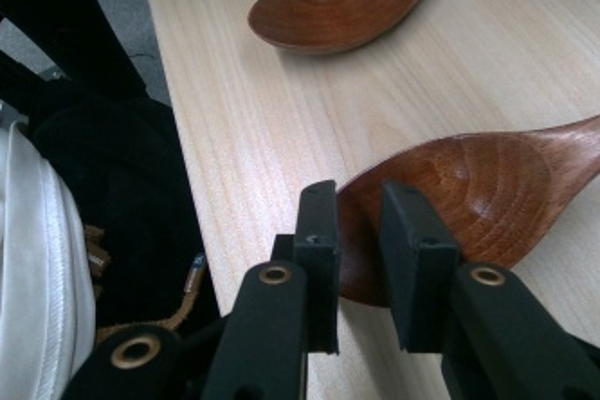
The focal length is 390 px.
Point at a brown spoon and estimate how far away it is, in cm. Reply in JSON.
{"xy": [500, 179], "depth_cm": 9.0}
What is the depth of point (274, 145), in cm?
14.0
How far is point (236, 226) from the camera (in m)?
0.130
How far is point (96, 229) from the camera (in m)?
0.202
